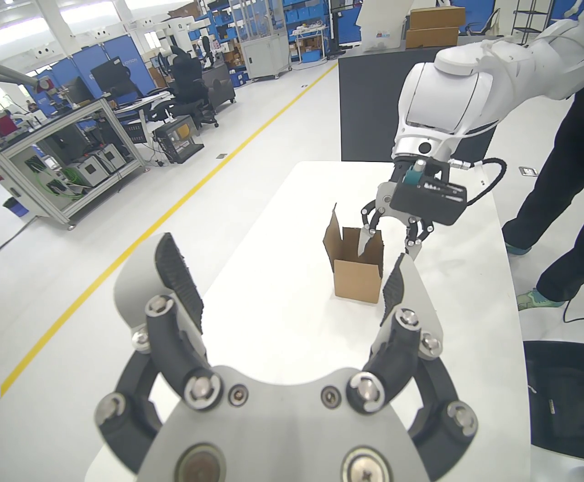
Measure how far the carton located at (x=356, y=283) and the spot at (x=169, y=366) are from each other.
Approx. 365 millimetres

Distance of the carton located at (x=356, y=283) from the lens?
Approx. 391 millimetres

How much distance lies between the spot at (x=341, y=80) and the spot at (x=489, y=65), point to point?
Approx. 1013 millimetres

